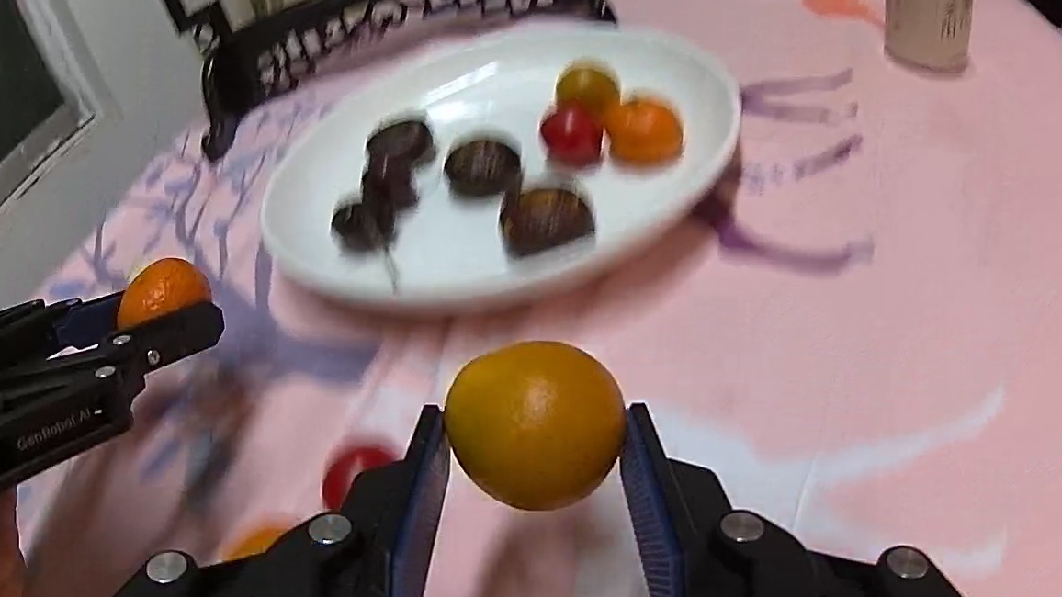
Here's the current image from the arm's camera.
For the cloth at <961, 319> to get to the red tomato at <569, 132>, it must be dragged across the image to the left.
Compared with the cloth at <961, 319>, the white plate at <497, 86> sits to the left in the photo.
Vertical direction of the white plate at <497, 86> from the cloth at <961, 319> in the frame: up
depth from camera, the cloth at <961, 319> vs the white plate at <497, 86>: closer
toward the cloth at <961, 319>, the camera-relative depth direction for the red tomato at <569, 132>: closer
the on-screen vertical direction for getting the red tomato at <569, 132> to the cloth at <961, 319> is down
